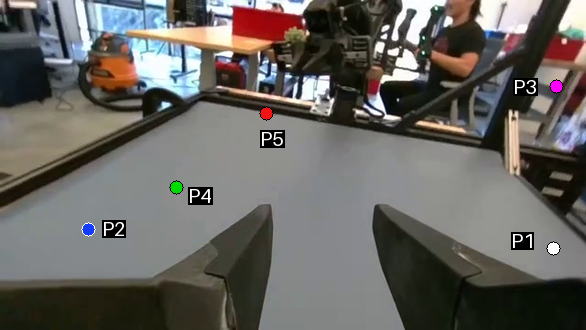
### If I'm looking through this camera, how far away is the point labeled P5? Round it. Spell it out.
Seventy-one centimetres.

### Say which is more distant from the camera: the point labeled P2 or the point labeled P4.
The point labeled P4.

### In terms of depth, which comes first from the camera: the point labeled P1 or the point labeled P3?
The point labeled P1.

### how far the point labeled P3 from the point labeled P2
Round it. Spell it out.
Two hundred sixty-eight centimetres.

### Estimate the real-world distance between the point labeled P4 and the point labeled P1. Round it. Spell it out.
Forty-six centimetres.

